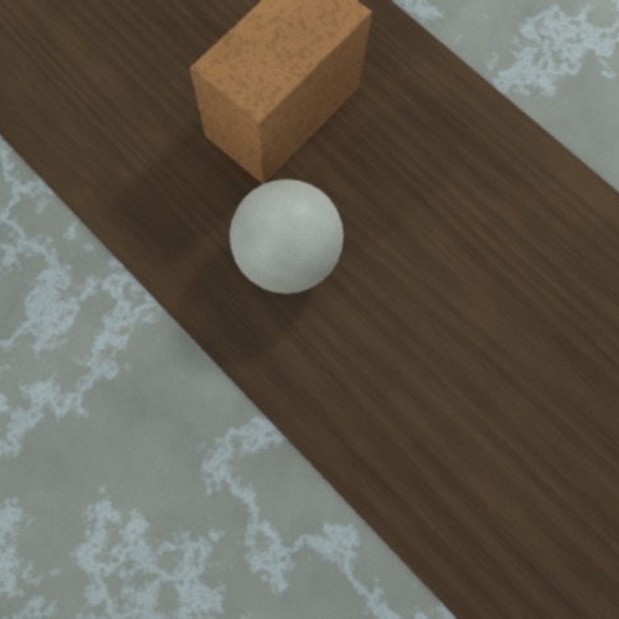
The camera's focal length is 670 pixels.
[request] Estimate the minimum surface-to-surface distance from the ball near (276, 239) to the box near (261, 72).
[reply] 0.016 metres
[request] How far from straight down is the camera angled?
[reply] 15°
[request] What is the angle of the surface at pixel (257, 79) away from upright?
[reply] 90°
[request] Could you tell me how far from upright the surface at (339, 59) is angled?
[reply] 0°
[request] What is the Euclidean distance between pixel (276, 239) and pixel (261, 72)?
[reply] 0.081 metres
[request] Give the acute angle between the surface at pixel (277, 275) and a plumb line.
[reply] 27°
